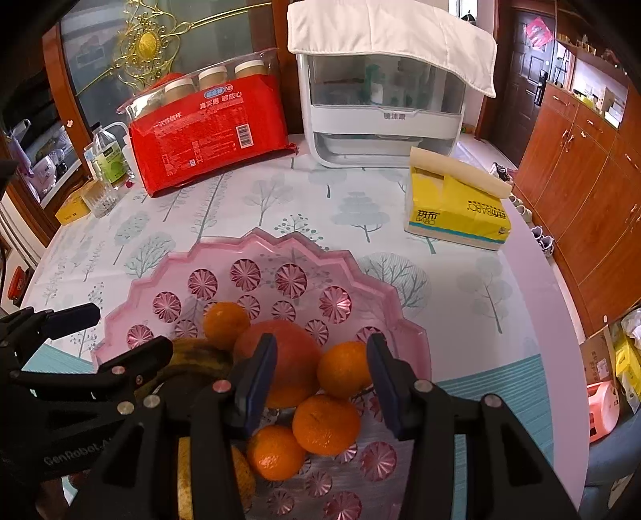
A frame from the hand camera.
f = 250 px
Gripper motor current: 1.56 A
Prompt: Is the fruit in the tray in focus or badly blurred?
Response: In focus

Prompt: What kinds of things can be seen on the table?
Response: Fruit, a tray, packages, a white container, a glass and a bottle

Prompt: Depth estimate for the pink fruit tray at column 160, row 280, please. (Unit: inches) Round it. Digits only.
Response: 8

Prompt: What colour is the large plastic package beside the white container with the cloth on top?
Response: Red

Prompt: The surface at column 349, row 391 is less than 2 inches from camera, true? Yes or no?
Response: No.

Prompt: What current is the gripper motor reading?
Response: The gripper motor current reads 1.56 A.

